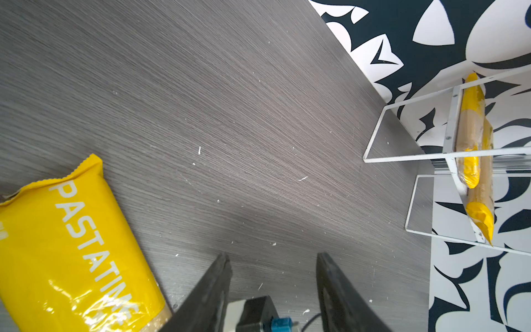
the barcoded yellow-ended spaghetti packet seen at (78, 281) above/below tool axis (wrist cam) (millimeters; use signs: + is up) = -65
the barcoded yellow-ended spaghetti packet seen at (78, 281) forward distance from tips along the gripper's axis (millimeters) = 35
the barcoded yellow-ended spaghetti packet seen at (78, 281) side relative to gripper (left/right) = left
